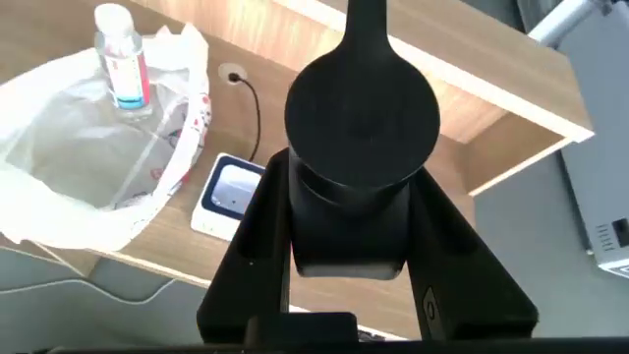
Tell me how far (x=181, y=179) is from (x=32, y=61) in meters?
0.290

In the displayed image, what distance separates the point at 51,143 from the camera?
0.484 m

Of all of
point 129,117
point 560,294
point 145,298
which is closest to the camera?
point 129,117

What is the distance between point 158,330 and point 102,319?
0.173 metres

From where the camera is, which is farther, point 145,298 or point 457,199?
point 145,298

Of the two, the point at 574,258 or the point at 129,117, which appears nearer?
the point at 129,117

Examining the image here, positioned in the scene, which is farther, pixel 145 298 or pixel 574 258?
pixel 574 258

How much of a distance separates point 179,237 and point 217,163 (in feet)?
0.429

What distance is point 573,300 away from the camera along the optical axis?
1.735 metres

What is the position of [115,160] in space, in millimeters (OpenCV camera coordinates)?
(-322, -24, 519)

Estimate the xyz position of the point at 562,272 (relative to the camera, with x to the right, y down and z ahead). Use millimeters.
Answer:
(1421, 556, 1804)

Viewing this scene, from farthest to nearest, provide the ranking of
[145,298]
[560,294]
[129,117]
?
[560,294] > [145,298] > [129,117]

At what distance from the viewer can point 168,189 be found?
468mm

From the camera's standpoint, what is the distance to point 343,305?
1.734 ft

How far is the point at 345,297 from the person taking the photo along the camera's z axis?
537mm

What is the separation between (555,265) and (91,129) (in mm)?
2251

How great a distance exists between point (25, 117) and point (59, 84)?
64 mm

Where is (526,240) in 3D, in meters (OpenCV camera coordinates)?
(1.192, 0.364, 1.776)

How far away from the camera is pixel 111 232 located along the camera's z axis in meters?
0.429

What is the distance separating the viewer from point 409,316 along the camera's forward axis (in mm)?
558

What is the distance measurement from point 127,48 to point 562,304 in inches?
87.07

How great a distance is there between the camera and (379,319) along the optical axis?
0.540m

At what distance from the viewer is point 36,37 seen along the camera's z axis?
0.503 m
